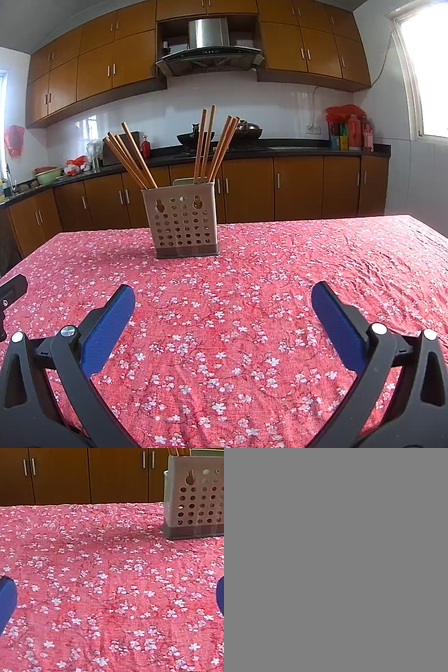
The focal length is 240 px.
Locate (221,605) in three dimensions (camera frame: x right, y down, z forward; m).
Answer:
(0.052, 0.024, 0.107)

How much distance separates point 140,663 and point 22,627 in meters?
0.128

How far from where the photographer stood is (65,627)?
250 millimetres

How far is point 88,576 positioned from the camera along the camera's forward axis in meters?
0.320

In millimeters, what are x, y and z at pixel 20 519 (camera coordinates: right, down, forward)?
(-194, -81, 480)

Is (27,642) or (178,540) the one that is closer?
(27,642)

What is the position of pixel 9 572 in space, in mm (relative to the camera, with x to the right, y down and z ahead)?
(-145, 23, 327)

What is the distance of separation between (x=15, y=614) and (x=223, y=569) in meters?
0.273

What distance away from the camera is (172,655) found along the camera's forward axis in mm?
214

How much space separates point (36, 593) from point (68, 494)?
1286 millimetres

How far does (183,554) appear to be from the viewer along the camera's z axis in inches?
13.95

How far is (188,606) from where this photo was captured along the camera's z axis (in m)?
0.265

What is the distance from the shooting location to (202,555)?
0.349 meters

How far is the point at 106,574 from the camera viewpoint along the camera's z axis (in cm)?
32.4

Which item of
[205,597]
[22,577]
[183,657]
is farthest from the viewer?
[22,577]

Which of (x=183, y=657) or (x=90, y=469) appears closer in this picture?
(x=183, y=657)

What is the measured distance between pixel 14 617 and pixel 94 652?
0.103 m

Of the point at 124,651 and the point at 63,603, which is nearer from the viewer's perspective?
the point at 124,651

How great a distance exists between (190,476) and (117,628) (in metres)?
0.240

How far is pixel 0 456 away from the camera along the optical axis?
131.5 centimetres

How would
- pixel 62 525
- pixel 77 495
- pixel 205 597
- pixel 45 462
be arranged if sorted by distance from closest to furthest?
pixel 205 597 < pixel 62 525 < pixel 45 462 < pixel 77 495

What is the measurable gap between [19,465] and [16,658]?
4.651ft

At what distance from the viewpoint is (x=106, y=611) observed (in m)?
0.268
